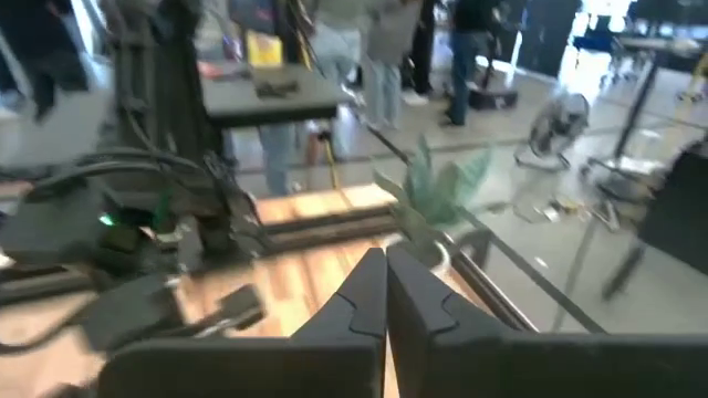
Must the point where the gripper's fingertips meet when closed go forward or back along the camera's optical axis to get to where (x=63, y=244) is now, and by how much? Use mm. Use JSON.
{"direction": "forward", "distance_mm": 136}

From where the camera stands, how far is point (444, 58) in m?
4.721

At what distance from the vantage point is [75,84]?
97.81 inches

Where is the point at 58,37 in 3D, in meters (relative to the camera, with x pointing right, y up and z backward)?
(-1.918, 1.074, -2.303)

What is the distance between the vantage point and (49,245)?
9.48 inches

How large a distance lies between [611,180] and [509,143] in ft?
3.417

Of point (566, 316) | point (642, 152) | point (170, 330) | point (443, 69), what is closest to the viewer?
point (170, 330)

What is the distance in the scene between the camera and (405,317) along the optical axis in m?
0.077

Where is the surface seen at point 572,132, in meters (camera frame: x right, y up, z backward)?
(1.860, 0.586, -2.986)

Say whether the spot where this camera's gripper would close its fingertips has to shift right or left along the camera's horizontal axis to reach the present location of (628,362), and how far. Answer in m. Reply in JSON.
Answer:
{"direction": "right", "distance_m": 0.017}

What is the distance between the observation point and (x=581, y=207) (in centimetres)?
248.6

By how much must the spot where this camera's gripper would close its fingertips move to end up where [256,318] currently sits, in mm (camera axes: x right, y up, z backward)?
(-103, -94, -233)

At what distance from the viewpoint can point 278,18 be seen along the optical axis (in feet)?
2.597

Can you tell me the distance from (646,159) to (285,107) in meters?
3.060

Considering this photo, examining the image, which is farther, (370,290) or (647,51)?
(647,51)

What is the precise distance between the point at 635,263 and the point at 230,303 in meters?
2.077

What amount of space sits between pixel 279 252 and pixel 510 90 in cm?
461.5

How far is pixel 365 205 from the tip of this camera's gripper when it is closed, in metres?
0.633

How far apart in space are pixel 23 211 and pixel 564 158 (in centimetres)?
360.7

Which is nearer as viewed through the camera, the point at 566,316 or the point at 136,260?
the point at 136,260

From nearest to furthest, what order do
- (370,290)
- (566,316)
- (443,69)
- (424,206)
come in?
(370,290) → (424,206) → (566,316) → (443,69)

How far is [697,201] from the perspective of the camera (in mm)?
1843

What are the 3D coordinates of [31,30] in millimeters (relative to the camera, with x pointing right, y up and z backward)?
(-1999, 1068, -2207)

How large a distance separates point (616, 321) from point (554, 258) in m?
0.455

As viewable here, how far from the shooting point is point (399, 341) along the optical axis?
3.26 inches

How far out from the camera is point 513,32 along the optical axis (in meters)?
4.366

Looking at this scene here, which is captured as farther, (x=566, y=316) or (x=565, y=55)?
(x=565, y=55)
